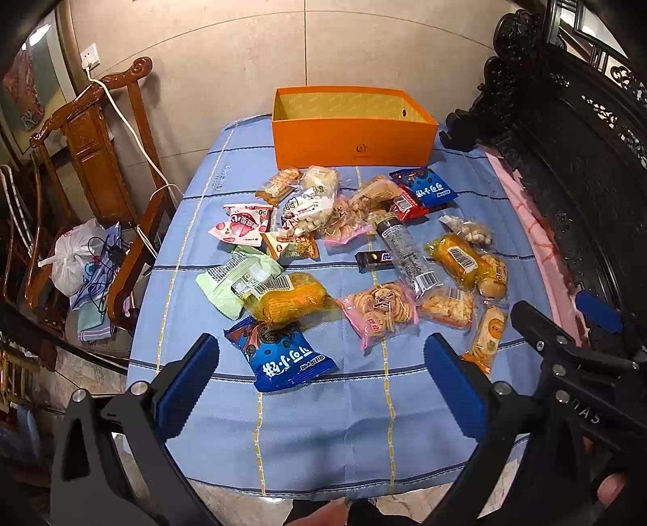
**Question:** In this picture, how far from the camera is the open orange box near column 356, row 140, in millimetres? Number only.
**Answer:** 435

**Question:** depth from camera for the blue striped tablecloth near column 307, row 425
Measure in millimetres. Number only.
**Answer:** 250

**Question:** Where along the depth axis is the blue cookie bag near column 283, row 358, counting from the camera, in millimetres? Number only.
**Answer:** 259

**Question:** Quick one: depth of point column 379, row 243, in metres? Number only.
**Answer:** 0.391

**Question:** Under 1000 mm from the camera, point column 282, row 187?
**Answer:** yep

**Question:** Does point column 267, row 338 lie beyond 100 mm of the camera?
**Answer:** yep

